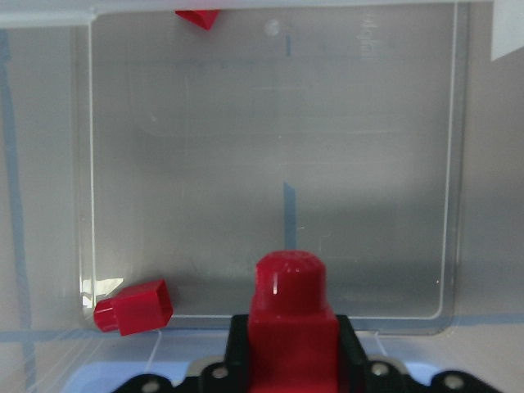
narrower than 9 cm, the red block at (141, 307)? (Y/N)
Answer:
Y.
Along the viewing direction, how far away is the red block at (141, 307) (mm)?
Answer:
298 mm.
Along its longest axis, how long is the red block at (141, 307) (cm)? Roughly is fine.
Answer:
6 cm.
